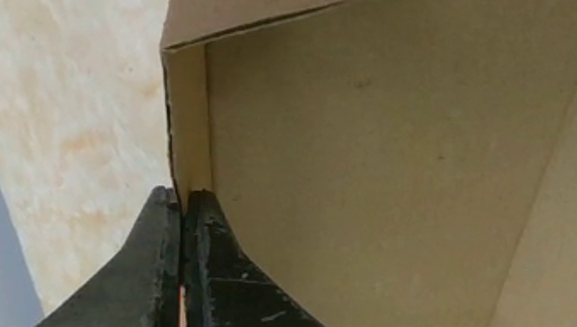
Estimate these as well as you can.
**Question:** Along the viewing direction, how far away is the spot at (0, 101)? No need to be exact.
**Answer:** Somewhere near 53 centimeters.

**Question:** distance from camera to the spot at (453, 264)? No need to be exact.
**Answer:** The depth is 25 centimeters.

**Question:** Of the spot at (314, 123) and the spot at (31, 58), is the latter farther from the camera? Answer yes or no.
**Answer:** yes

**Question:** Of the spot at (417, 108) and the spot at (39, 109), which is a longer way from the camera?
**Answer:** Looks like the spot at (39, 109).

